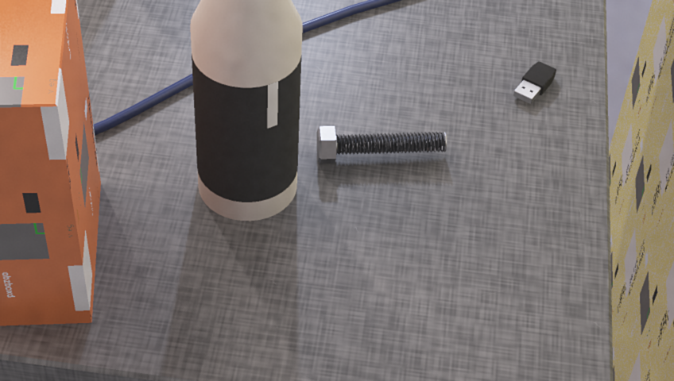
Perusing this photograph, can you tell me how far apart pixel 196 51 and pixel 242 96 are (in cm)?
3.1

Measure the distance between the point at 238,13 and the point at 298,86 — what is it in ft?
0.20

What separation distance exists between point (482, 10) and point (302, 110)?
0.490 ft

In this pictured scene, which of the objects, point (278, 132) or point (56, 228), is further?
point (278, 132)

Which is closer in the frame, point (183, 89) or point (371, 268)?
point (371, 268)

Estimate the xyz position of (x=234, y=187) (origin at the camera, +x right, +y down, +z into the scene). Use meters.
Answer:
(-0.053, -0.001, 0.667)

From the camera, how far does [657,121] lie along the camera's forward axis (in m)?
1.46

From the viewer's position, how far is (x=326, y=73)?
76.8 centimetres

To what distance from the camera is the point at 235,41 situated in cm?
59.8

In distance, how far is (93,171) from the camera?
2.168 feet

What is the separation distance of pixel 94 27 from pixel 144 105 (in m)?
0.08

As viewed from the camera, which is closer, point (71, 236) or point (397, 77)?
point (71, 236)

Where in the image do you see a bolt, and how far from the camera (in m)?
[375, 143], 0.711 m

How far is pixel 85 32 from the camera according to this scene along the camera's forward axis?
78.3 centimetres

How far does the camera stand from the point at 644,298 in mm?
1404

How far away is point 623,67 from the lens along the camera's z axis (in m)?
2.14

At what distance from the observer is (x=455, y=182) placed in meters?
0.71

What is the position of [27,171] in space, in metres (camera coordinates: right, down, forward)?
(-0.134, -0.008, 0.552)
